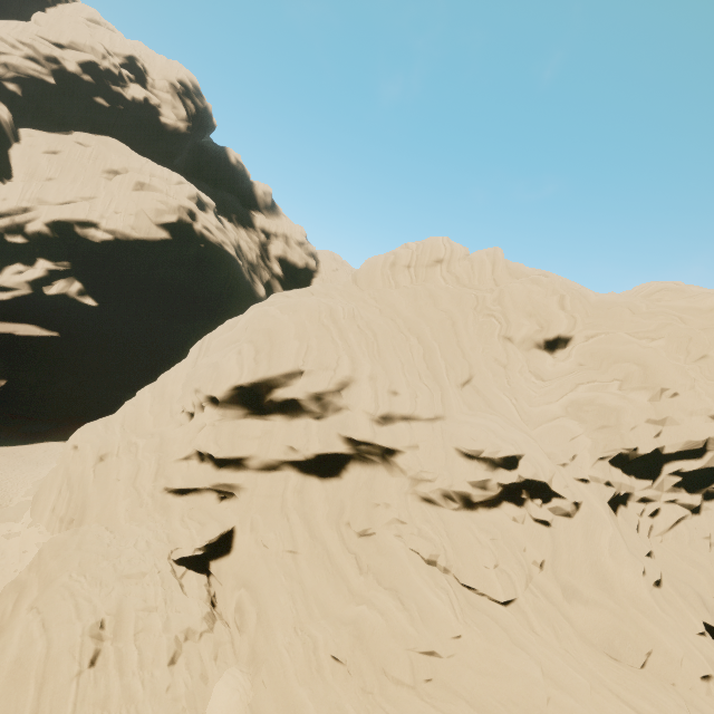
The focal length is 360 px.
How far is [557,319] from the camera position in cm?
2697

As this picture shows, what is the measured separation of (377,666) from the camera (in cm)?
1545

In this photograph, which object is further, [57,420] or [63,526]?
[57,420]

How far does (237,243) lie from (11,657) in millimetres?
67673

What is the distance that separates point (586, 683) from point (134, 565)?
21432mm

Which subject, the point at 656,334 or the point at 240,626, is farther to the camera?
the point at 656,334

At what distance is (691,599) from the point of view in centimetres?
1725

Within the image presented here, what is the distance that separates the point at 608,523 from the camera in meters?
18.5

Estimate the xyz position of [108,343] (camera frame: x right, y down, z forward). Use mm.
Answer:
(-36200, -2034, 52062)

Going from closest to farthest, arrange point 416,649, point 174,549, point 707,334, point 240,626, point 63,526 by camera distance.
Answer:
point 416,649 → point 240,626 → point 174,549 → point 707,334 → point 63,526

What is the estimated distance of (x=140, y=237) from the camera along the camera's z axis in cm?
5047

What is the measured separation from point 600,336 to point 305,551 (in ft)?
78.6

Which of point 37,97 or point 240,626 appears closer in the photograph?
point 240,626

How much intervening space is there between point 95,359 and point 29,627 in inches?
1796

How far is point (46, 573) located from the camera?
1786 cm

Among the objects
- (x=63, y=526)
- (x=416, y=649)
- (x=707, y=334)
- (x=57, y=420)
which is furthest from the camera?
(x=57, y=420)

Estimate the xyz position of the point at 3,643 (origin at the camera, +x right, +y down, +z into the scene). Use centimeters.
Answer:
(-1370, 1110, 1385)

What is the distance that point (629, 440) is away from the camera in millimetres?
19750

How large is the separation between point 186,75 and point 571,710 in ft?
347

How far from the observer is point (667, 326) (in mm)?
23109

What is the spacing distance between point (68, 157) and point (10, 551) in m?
53.6

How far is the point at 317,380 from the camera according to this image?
22.3 metres

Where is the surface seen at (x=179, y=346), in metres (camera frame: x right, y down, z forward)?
(-30.36, -1.81, 60.91)
